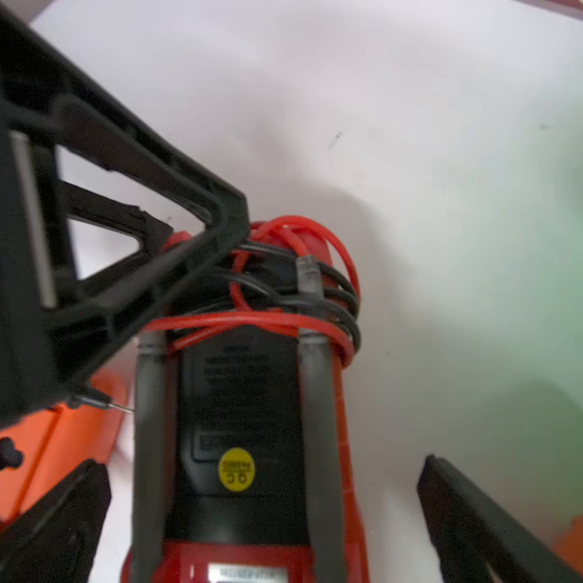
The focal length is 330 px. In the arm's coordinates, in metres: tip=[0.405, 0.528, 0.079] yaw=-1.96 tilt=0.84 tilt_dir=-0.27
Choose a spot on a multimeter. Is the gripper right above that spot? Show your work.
Multimeter: at (243, 403)
Going straight down, the gripper lands at: (264, 473)
Offset right in the image ≈ -0.006 m
Offset up in the image ≈ 0.018 m
Image right, in the arm's axes = (cos(yaw), sin(yaw)) = (cos(-1.96), sin(-1.96)) = (-0.379, -0.925)
Image up, in the arm's axes = (-sin(yaw), cos(yaw)) = (0.925, -0.379)
Move = offset right × image right + offset up × image up = -0.006 × (-0.379, -0.925) + 0.018 × (0.925, -0.379) = (0.019, -0.001) m
Goal = tip + move = (0.405, 0.528) + (0.019, -0.001) = (0.424, 0.527) m
Length of the move = √(0.019² + (-0.001)²) = 0.019 m
Lined up (within 0.02 m)? 0.019 < 0.02, so yes
